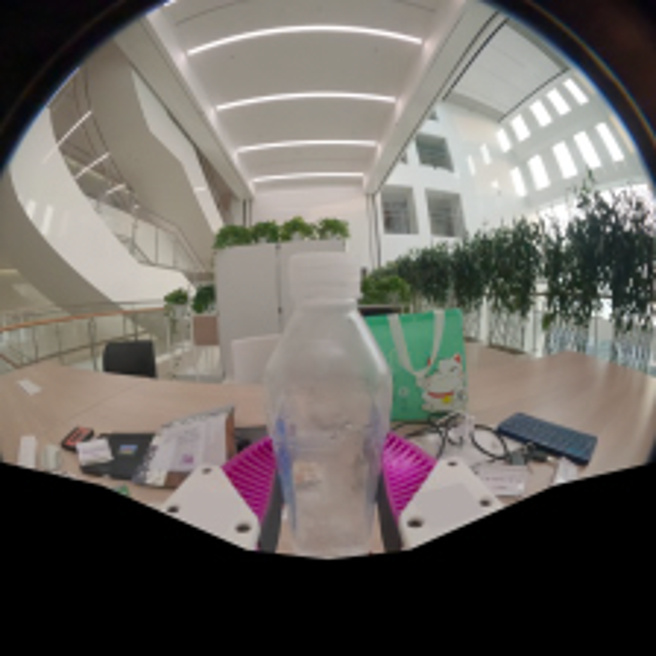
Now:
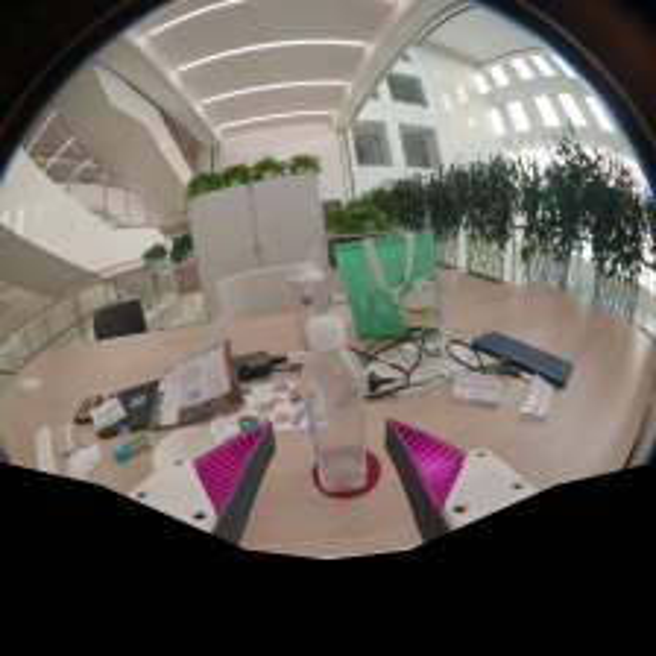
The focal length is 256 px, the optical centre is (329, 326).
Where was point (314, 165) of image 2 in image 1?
[342, 230]
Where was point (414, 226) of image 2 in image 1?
[437, 298]
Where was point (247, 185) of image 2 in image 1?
[275, 244]
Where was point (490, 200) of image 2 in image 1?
[513, 268]
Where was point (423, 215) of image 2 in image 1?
[446, 285]
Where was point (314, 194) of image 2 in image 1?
[341, 260]
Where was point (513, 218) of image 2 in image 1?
[536, 285]
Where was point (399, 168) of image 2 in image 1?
[425, 236]
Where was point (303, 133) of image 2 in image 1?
[334, 197]
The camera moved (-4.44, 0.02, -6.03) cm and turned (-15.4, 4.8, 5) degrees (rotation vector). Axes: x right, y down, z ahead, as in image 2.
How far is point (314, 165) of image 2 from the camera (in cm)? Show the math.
In image 1: (342, 230)
Lens distortion: too large to triangulate
Depth ≈ 257.2 cm
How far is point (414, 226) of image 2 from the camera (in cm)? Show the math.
In image 1: (437, 298)
Lens distortion: too large to triangulate
Depth ≈ 335.0 cm
